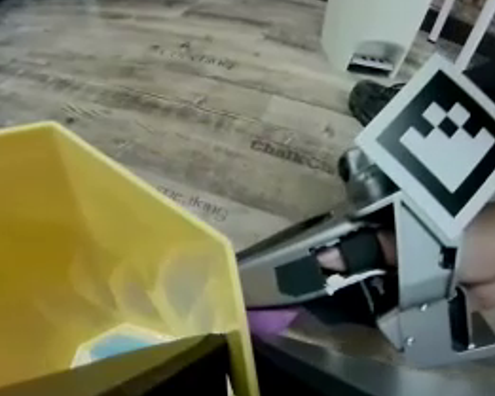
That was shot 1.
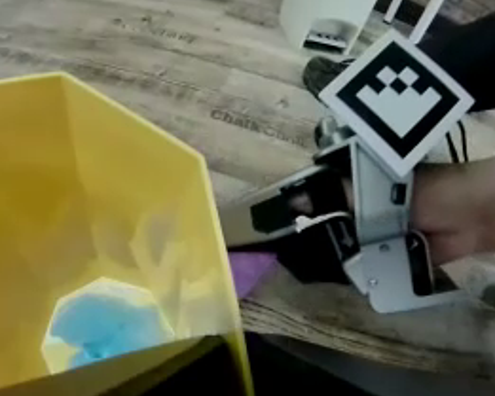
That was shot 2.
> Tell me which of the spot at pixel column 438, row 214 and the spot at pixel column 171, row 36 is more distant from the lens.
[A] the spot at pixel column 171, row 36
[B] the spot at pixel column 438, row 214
A
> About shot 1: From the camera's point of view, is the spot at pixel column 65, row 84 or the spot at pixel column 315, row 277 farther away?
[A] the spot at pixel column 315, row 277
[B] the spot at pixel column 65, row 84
B
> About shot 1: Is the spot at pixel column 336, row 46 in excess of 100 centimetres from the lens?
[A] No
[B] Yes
A
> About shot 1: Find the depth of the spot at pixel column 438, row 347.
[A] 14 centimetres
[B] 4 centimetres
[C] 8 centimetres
A
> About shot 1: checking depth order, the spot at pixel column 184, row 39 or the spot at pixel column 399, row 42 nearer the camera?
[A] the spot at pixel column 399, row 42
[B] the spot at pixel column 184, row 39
A
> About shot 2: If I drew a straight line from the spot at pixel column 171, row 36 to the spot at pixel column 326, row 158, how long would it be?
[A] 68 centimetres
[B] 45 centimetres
A
